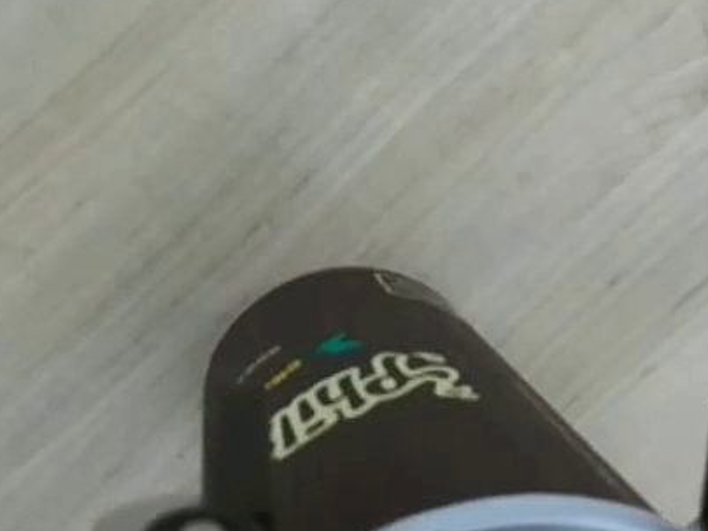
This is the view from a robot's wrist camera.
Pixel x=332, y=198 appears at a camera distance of 25.9 centimeters.
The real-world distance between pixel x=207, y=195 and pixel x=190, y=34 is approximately 3.2 centimeters.
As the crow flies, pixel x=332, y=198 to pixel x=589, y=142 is 5.4 centimeters.
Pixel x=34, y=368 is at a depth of 26.0 centimeters.
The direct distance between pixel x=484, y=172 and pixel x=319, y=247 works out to 3.7 centimeters.
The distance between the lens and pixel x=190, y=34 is 24.0 centimeters.
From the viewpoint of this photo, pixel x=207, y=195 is 25.3 centimeters away.
